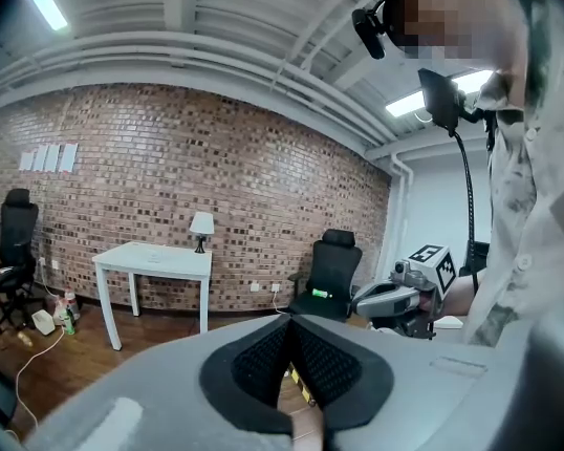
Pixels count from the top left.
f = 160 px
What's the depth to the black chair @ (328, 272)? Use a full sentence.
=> The range from the camera to the black chair @ (328, 272) is 152.6 cm.
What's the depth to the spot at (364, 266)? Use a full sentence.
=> The range from the camera to the spot at (364, 266) is 235.6 cm.
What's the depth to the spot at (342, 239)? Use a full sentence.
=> The range from the camera to the spot at (342, 239) is 153.4 cm.
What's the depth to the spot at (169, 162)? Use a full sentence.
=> The range from the camera to the spot at (169, 162) is 125.6 cm.
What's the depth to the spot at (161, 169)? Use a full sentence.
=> The range from the camera to the spot at (161, 169) is 123.5 cm.
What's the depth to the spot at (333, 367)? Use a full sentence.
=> The range from the camera to the spot at (333, 367) is 5.8 cm.
